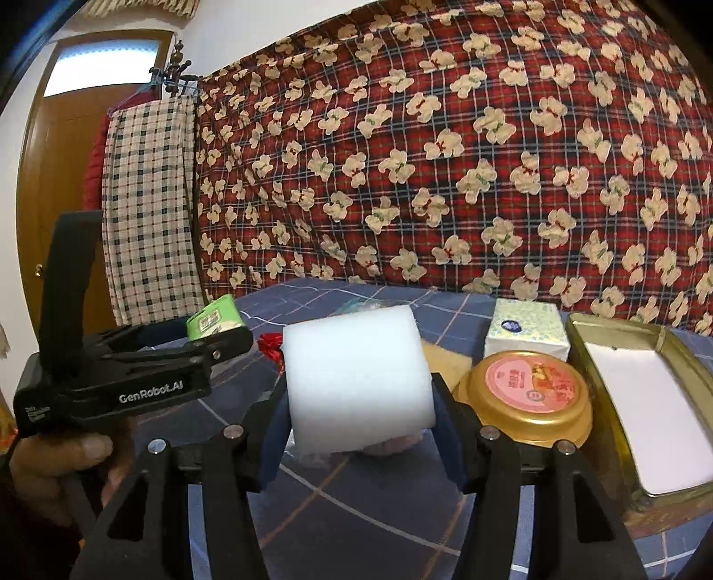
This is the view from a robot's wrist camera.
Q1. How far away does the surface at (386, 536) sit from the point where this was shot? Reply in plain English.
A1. The estimated depth of the surface at (386, 536) from the camera is 119 mm.

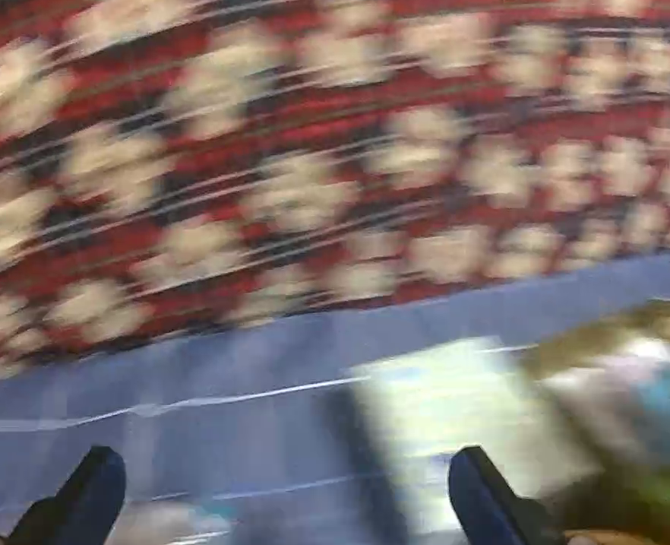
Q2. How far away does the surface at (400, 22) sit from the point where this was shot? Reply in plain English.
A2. The estimated depth of the surface at (400, 22) from the camera is 331 mm.

